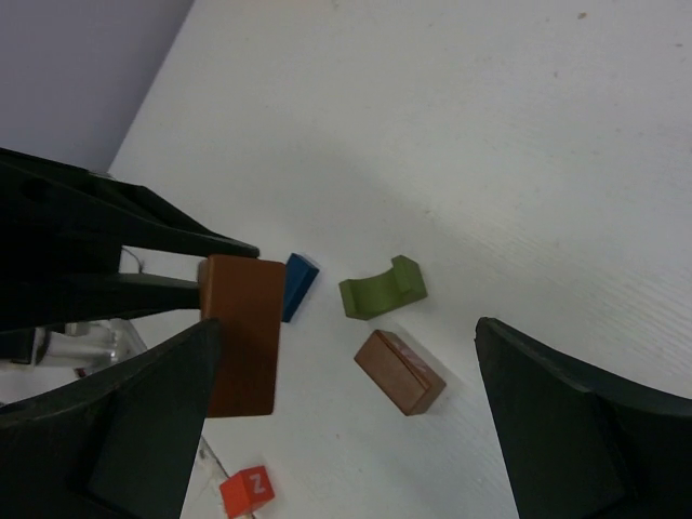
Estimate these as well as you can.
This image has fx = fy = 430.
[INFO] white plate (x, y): No white plate visible
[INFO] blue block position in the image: (298, 283)
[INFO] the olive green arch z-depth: 13.3 in
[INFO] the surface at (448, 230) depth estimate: 13.1 in
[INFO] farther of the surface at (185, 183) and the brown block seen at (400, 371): The surface at (185, 183)
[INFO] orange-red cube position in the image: (247, 489)
